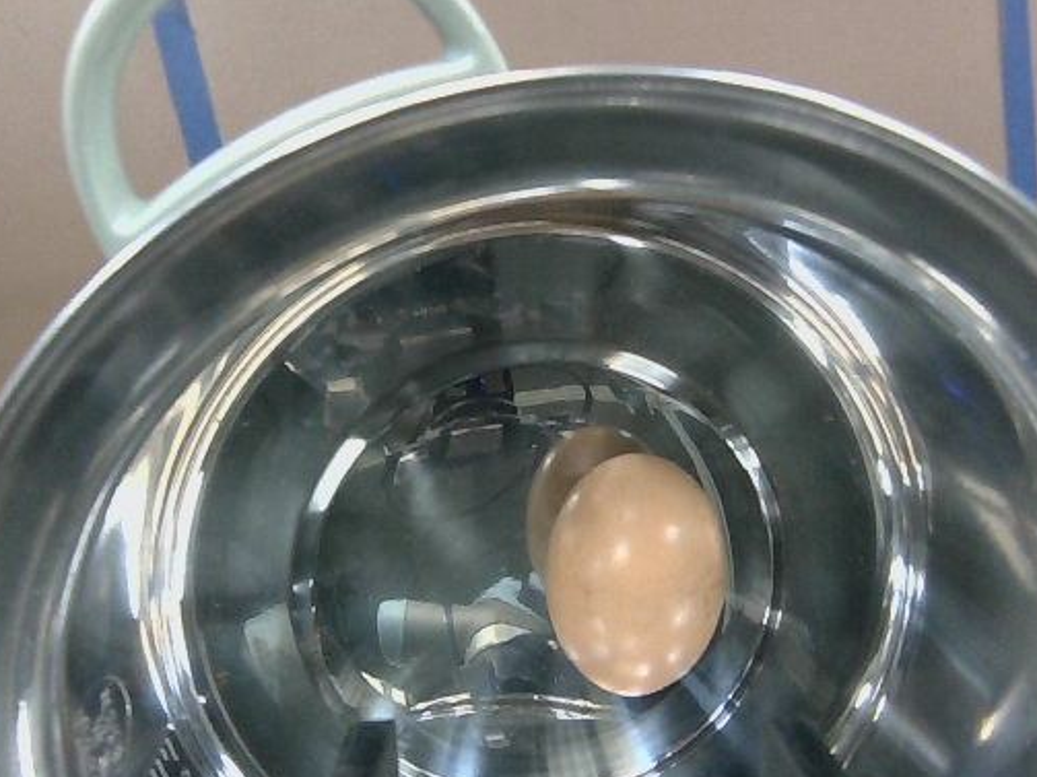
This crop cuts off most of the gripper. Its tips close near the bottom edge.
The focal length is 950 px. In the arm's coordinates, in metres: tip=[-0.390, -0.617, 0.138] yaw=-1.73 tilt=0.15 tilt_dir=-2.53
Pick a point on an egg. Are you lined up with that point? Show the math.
Egg: pixel (638, 576)
Going straight down, the gripper lands at: (506, 546)
Gap right in the picture ~ 0.026 m
Gap up in the picture ~ 0.008 m (as if seen from straight overhead; perspective puts the point's pixel below the landing spot)
Picture right, in the arm's axes = (cos(yaw), sin(yaw)) = (cos(-1.73), sin(-1.73)) = (-0.159, -0.987)
Picture up, in the arm's axes = (-sin(yaw), cos(yaw)) = (0.987, -0.159)
Move = gap right * picture right + gap up * picture up = 0.026 * (-0.159, -0.987) + 0.008 * (0.987, -0.159) = (0.004, -0.027) m
Target = tip + move = (-0.390, -0.617) + (0.004, -0.027) = (-0.386, -0.644) m
Distance to move = sqrt(0.004**2 + (-0.027)**2) = 0.027 m
Lined up (within 0.02 m)? 0.027 >= 0.02, so no
